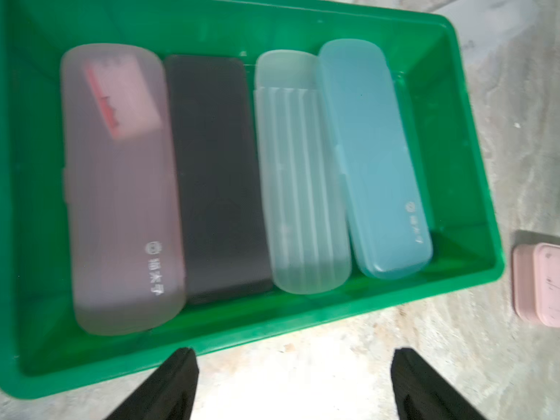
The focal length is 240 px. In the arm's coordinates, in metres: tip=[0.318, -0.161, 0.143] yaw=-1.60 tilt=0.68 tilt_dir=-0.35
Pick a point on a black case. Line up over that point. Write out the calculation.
Black case: pixel (224, 242)
Spot straight below the gripper: (267, 316)
Error right in the image ≈ -0.032 m
Error up in the image ≈ 0.050 m
Image right, in the arm's axes = (cos(yaw), sin(yaw)) = (cos(-1.60), sin(-1.60)) = (-0.029, -1.000)
Image up, in the arm's axes = (-sin(yaw), cos(yaw)) = (1.000, -0.029)
Move = error right · image right + error up · image up = -0.032 · (-0.029, -1.000) + 0.050 · (1.000, -0.029) = (0.051, 0.031) m
Target = tip + move = (0.318, -0.161) + (0.051, 0.031) = (0.369, -0.130) m
Distance to move = √(0.051² + 0.031²) = 0.060 m
Already lined up (within 0.02 m)? 0.060 ≥ 0.02, so no
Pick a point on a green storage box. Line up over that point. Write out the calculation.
Green storage box: pixel (48, 359)
Spot straight below the gripper: (267, 316)
Error right in the image ≈ -0.129 m
Error up in the image ≈ -0.017 m
Image right, in the arm's axes = (cos(yaw), sin(yaw)) = (cos(-1.60), sin(-1.60)) = (-0.029, -1.000)
Image up, in the arm's axes = (-sin(yaw), cos(yaw)) = (1.000, -0.029)
Move = error right · image right + error up · image up = -0.129 · (-0.029, -1.000) + (-0.017) · (1.000, -0.029) = (-0.013, 0.129) m
Target = tip + move = (0.318, -0.161) + (-0.013, 0.129) = (0.305, -0.032) m
Distance to move = √((-0.013)² + 0.129²) = 0.130 m
Already lined up (within 0.02 m)? 0.130 ≥ 0.02, so no
